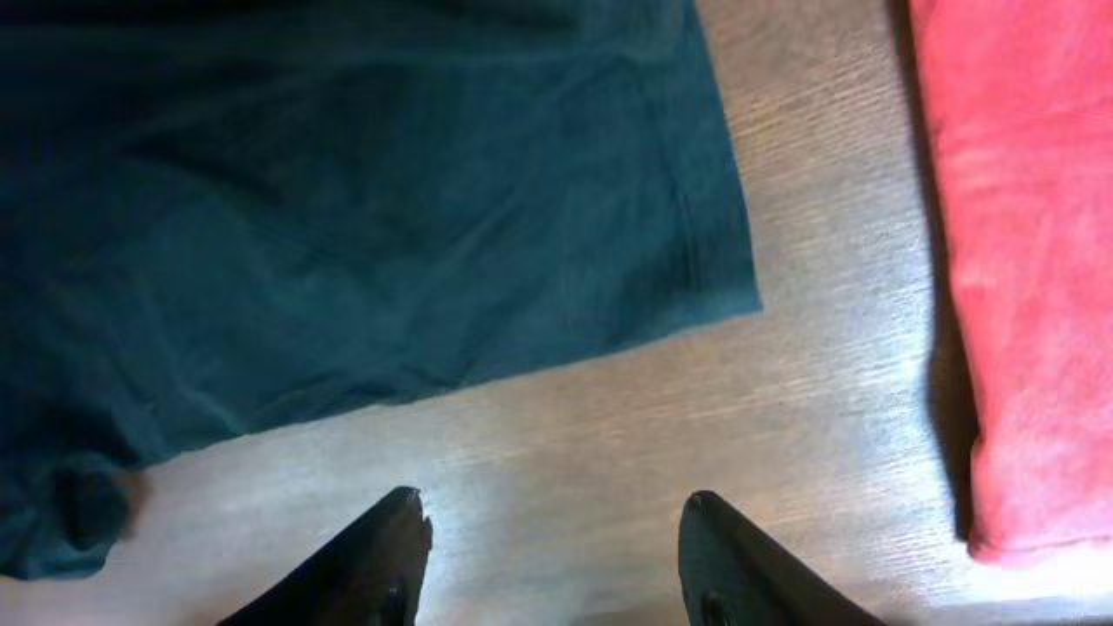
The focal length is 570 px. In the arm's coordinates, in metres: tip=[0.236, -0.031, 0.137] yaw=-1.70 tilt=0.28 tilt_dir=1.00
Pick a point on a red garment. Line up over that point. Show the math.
Red garment: at (1014, 54)
Spot straight below the gripper: (641, 293)
Offset right in the image ≈ 0.106 m
Offset up in the image ≈ 0.084 m
Image right, in the arm's axes = (cos(yaw), sin(yaw)) = (cos(-1.70), sin(-1.70)) = (-0.129, -0.992)
Image up, in the arm's axes = (-sin(yaw), cos(yaw)) = (0.992, -0.129)
Move = offset right × image right + offset up × image up = 0.106 × (-0.129, -0.992) + 0.084 × (0.992, -0.129) = (0.070, -0.116) m
Target = tip + move = (0.236, -0.031) + (0.070, -0.116) = (0.306, -0.147) m
Length of the move = √(0.070² + (-0.116)²) = 0.135 m
Lined up already (within 0.02 m)? 0.135 ≥ 0.02, so no
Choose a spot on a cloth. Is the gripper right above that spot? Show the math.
Cloth: at (360, 202)
Spot straight below the gripper: (641, 293)
Offset right in the image ≈ -0.124 m
Offset up in the image ≈ 0.031 m
Image right, in the arm's axes = (cos(yaw), sin(yaw)) = (cos(-1.70), sin(-1.70)) = (-0.129, -0.992)
Image up, in the arm's axes = (-sin(yaw), cos(yaw)) = (0.992, -0.129)
Move = offset right × image right + offset up × image up = -0.124 × (-0.129, -0.992) + 0.031 × (0.992, -0.129) = (0.047, 0.119) m
Target = tip + move = (0.236, -0.031) + (0.047, 0.119) = (0.283, 0.088) m
Length of the move = √(0.047² + 0.119²) = 0.128 m
Lined up (within 0.02 m)? 0.128 ≥ 0.02, so no
